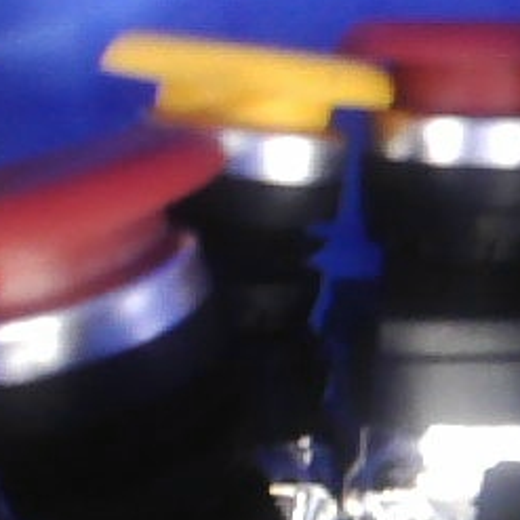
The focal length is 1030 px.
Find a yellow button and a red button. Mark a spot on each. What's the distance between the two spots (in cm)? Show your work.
Yellow button: at (211, 81), depth ~ 11.7 cm
Red button: at (34, 236), depth ~ 9.2 cm
Offset across the image ~ 2.5 cm
Depth offset = 11.7 - 9.2 = 2.5 cm
Total distance = sqrt(offset across the image**2 + depth offset**2) = sqrt(2.5**2 + 2.5**2) = 3.5 cm
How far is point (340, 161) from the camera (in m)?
0.12
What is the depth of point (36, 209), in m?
0.09
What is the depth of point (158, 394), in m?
0.10
